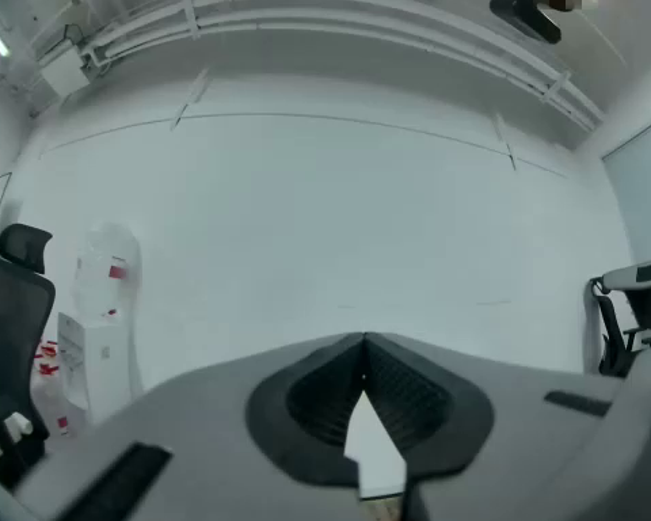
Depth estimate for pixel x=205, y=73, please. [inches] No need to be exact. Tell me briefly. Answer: Pixel x=205, y=73 has a depth from the camera of 42 in.
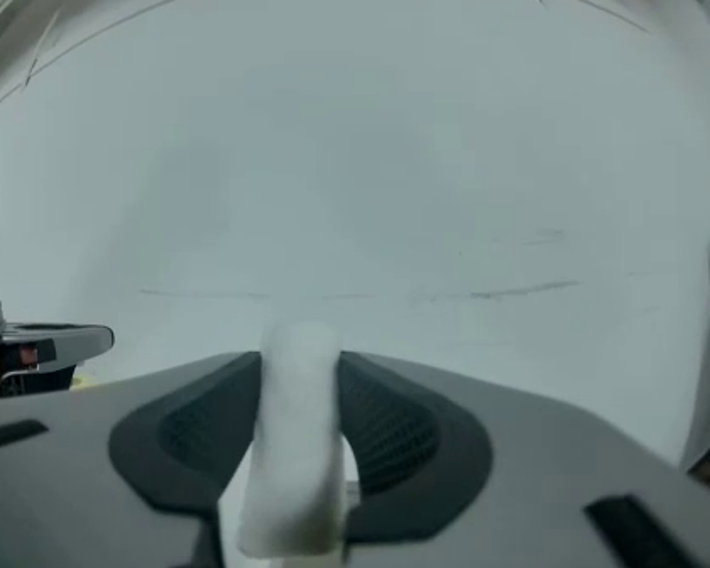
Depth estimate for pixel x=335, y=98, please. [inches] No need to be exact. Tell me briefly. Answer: Pixel x=335, y=98 has a depth from the camera of 18 in.
